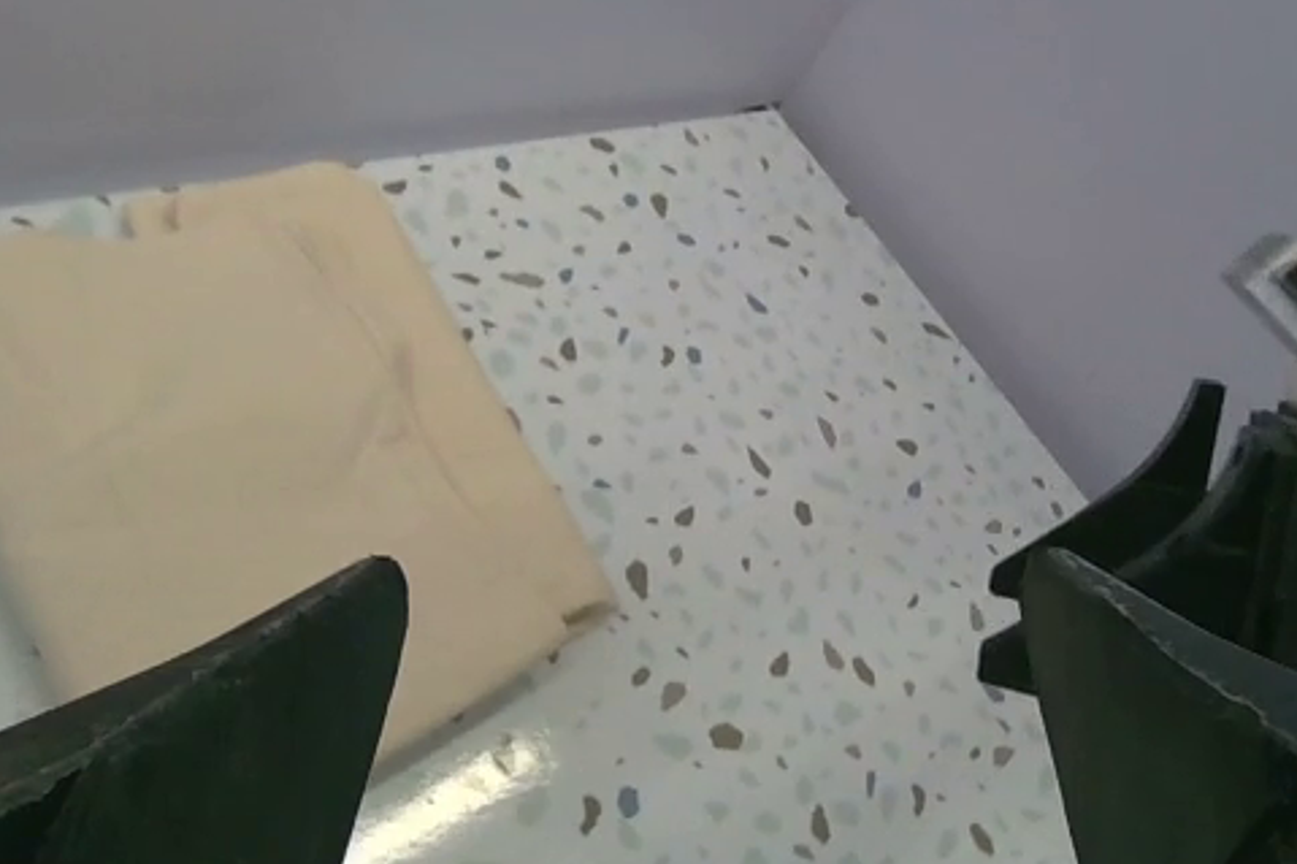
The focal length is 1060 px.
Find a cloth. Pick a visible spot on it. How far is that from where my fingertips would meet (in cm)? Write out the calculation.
Where the fingertips would meet: at (714, 565), depth ≈ 14.8 cm
Cloth: at (204, 410), depth ≈ 50.1 cm
Ahead = object depth − fingertip depth = 50.1 − 14.8 = 35.3 cm
Right of the fingertips ≈ -26.4 cm
Down from the fingertips ≈ -1.5 cm
Total distance = √(ahead² + right² + down²) = √(35.3² + (-26.4)² + (-1.5)²) = 44.1 cm
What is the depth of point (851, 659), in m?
0.658
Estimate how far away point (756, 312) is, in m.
0.807
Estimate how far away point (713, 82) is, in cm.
91.7
